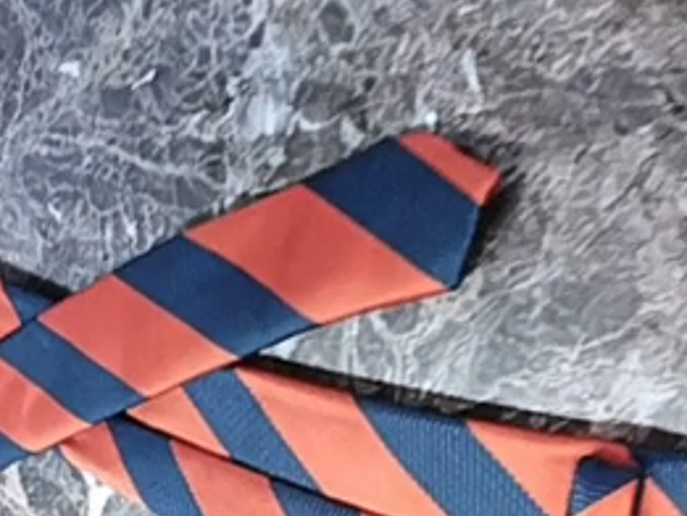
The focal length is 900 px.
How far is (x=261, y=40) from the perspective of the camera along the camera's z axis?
205 millimetres

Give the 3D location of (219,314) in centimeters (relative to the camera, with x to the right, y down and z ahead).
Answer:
(-2.9, 1.3, 20.9)

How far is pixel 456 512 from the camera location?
18.4cm

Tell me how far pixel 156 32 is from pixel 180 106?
2.1 cm

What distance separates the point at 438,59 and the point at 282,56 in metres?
0.039

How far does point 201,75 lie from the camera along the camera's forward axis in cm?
21.5

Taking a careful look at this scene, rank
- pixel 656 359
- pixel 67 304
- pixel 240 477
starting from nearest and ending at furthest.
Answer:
pixel 656 359, pixel 240 477, pixel 67 304

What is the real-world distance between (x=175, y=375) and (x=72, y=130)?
7.6cm

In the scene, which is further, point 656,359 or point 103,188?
point 103,188

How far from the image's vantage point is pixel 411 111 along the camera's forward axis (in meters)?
0.187

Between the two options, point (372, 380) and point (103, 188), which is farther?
point (103, 188)

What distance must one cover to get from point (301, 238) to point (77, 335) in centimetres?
7.6

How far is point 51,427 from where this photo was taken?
0.243m

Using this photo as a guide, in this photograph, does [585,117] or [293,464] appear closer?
[585,117]

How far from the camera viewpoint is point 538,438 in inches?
6.76

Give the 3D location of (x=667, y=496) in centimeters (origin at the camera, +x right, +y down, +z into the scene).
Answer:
(6.1, 4.5, 15.9)

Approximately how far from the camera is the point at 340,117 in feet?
0.643

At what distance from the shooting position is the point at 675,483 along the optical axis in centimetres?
15.7

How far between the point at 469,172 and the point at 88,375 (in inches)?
4.67

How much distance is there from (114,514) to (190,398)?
54 millimetres

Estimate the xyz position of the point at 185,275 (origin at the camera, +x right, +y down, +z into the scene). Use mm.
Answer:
(-38, 4, 213)

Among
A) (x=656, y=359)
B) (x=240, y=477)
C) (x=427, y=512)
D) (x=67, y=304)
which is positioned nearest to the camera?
(x=656, y=359)

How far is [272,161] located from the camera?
20.6 cm
